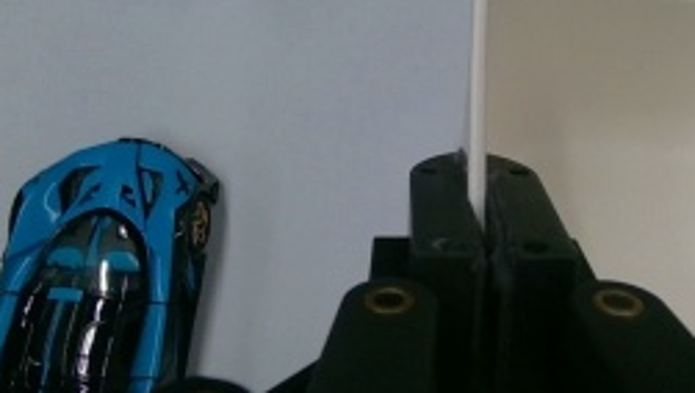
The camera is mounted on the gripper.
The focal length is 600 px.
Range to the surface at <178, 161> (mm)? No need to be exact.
234
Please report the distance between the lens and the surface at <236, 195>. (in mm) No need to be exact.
245
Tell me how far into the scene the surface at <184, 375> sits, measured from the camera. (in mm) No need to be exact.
227
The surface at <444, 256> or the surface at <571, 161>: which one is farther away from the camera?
surface at <571, 161>
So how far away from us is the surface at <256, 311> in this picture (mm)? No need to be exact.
232
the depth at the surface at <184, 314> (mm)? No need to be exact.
223
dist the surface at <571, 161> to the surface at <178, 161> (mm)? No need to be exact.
148
